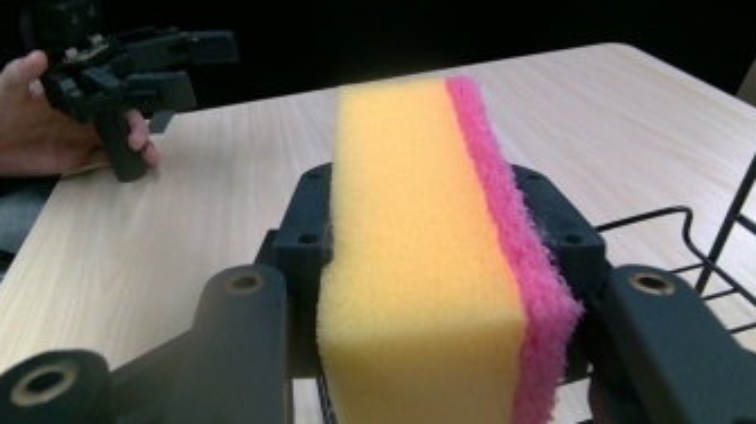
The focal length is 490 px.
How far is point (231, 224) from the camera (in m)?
0.344
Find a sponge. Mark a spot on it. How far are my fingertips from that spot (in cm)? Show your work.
Where the fingertips would meet: pixel (416, 210), depth ≈ 11.2 cm
Sponge: pixel (450, 312), depth ≈ 5.4 cm
Forward = object depth − fingertip depth = 5.4 − 11.2 = -5.8 cm
Right of the fingertips ≈ -0.1 cm
Down from the fingertips ≈ 0.7 cm
Straight-line distance = √(forward² + right² + down²) = √((-5.8)² + (-0.1)² + 0.7²) = 5.8 cm
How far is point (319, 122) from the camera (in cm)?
45.7
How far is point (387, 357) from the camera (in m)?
0.055
